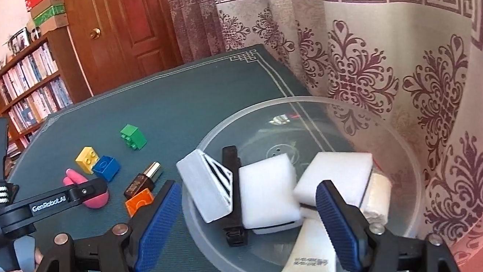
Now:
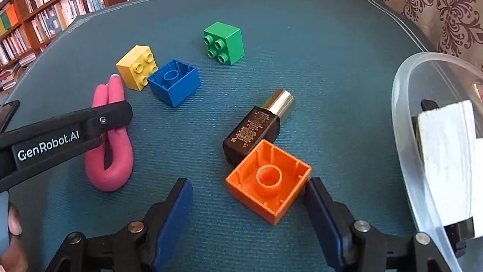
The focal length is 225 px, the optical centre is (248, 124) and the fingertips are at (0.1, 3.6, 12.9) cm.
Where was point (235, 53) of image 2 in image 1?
[139, 142]
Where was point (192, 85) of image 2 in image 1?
[115, 168]
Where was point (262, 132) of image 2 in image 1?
[139, 186]
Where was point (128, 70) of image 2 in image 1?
[82, 163]
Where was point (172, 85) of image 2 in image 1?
[104, 170]
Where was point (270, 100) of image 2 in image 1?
[148, 169]
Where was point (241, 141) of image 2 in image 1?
[130, 191]
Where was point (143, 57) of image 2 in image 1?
[89, 154]
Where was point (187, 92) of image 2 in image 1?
[114, 172]
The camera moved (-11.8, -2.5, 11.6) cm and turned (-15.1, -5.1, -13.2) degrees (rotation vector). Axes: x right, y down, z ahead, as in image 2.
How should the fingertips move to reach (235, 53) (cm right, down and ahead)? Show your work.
In image 1: (139, 142)
Lens distortion: too large to triangulate
Depth: about 20.2 cm
Right of the camera: about -1.2 cm
Down from the camera: about -6.7 cm
Offset = (right, down, depth) - fingertips = (-1.2, -6.7, 20.2) - (0.1, 3.6, 12.9) = (-1.3, -10.3, 7.3) cm
Would the fingertips close on that exact spot? no
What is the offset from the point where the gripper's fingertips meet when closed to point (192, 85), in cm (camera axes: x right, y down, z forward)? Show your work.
In image 1: (115, 168)
Lens distortion: too large to triangulate
Depth: about 17.9 cm
Right of the camera: about -4.7 cm
Down from the camera: about -3.2 cm
Offset = (right, down, depth) - fingertips = (-4.7, -3.2, 17.9) - (0.1, 3.6, 12.9) = (-4.8, -6.8, 5.0) cm
Would the fingertips close on that exact spot? no
